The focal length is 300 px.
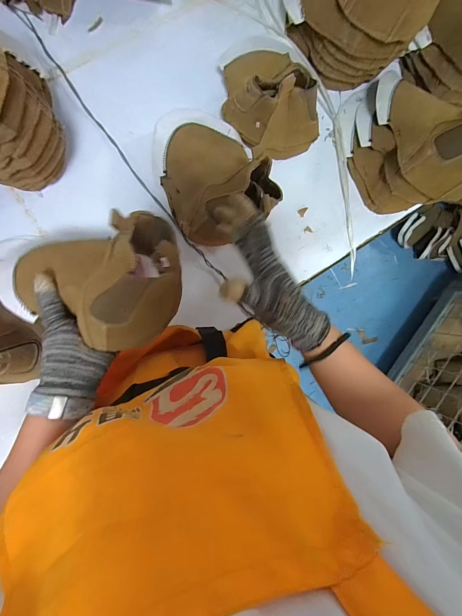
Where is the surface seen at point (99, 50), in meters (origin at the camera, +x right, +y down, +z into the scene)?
(-0.255, -0.500, 0.588)

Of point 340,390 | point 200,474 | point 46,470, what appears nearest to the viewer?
point 200,474

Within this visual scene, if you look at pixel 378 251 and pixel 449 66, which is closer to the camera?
pixel 449 66

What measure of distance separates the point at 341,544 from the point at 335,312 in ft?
4.501

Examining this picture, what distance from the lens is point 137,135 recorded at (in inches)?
22.89

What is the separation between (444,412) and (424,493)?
1259 mm

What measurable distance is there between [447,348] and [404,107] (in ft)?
3.646

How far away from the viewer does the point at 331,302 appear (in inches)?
56.89

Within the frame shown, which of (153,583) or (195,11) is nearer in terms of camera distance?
(153,583)

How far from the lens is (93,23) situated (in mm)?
577

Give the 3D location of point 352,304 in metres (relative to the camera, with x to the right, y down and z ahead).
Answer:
(0.594, -0.016, 1.477)

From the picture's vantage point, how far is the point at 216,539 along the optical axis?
16.4 centimetres

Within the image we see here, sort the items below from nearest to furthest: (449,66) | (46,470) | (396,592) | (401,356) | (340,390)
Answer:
(396,592) → (46,470) → (340,390) → (449,66) → (401,356)

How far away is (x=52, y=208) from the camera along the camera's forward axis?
22.58 inches

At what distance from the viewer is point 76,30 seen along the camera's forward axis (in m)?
0.573

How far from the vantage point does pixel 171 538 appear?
0.167m

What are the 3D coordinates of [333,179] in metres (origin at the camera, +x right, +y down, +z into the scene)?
(0.212, -0.266, 0.625)

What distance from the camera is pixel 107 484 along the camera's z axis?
0.662 feet

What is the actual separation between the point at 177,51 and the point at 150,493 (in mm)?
778

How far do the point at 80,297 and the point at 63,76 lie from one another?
489 mm

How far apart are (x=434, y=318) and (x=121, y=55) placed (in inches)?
57.27

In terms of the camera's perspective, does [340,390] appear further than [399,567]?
Yes

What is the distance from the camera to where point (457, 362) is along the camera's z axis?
3.795 ft
